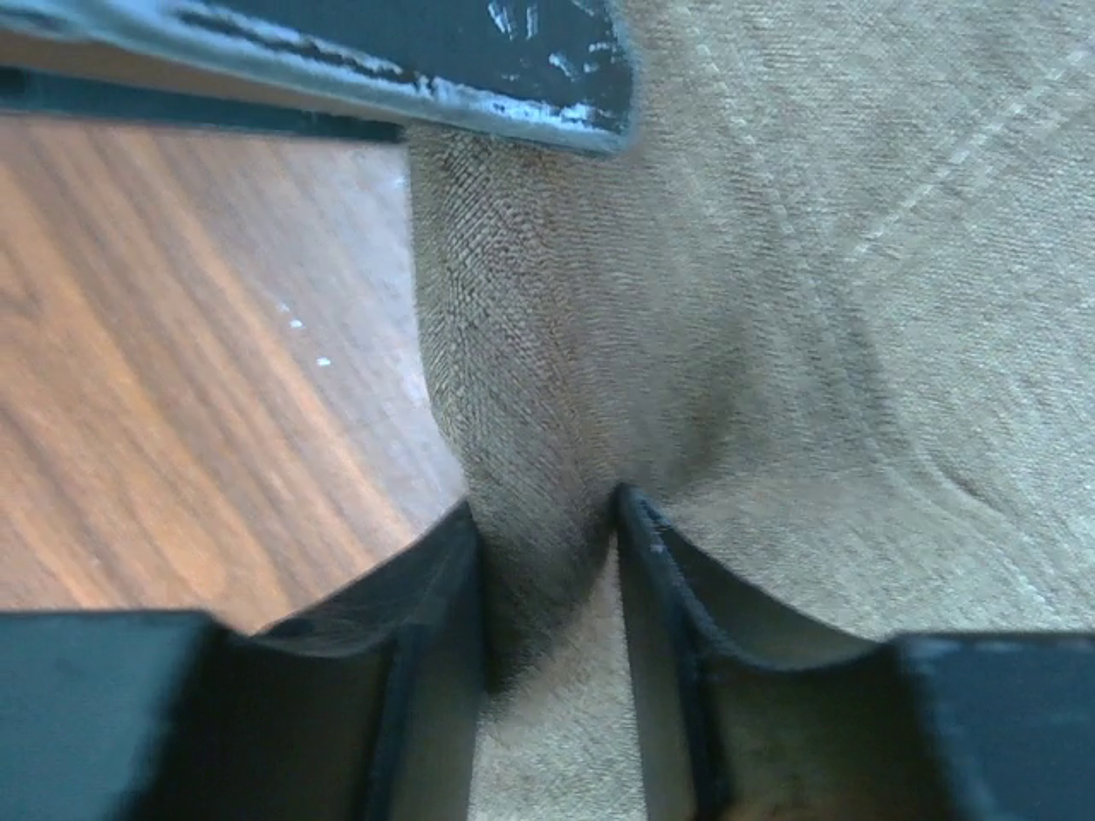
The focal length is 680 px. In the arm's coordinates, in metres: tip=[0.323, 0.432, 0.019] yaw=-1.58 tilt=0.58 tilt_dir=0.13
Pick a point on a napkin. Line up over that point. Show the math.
Napkin: at (548, 565)
Spot straight below the gripper: (554, 502)
Offset right in the image ≈ -0.001 m
Offset up in the image ≈ -0.012 m
Image right, in the arm's axes = (cos(yaw), sin(yaw)) = (cos(-1.58), sin(-1.58)) = (-0.009, -1.000)
Image up, in the arm's axes = (-sin(yaw), cos(yaw)) = (1.000, -0.009)
Move = offset right · image right + offset up · image up = -0.001 · (-0.009, -1.000) + (-0.012) · (1.000, -0.009) = (-0.012, 0.001) m
New position = tip + move = (0.323, 0.432) + (-0.012, 0.001) = (0.311, 0.433) m
Distance to move = √((-0.012)² + 0.001²) = 0.012 m
Lined up already (within 0.02 m)? 0.012 < 0.02, so yes
